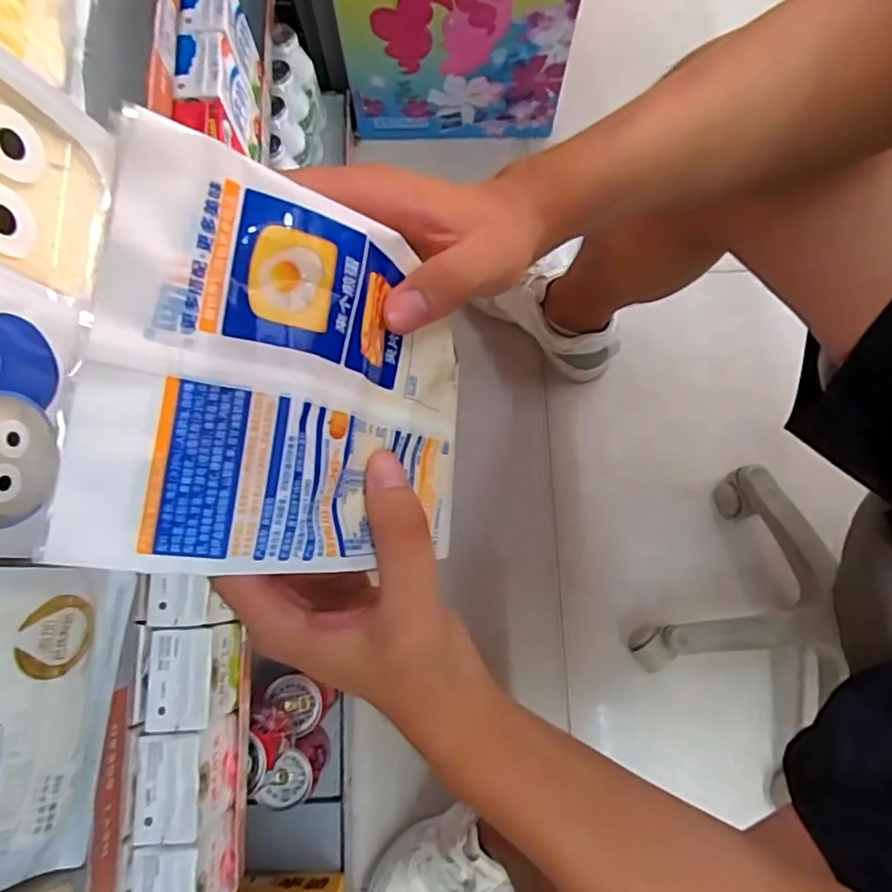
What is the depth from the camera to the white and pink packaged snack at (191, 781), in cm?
42.8
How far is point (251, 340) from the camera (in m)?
0.197
